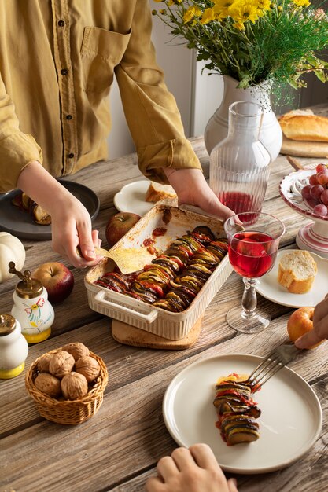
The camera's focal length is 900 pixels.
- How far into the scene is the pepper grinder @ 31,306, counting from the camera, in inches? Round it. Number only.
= 59
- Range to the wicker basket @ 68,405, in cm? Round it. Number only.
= 136
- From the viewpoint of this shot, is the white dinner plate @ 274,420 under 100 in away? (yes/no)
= Yes.
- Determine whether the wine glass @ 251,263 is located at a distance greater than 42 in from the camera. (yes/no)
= Yes.
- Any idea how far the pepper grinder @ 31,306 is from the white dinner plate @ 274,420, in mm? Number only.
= 441
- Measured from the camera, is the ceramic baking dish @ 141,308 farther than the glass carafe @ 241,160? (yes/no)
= No.
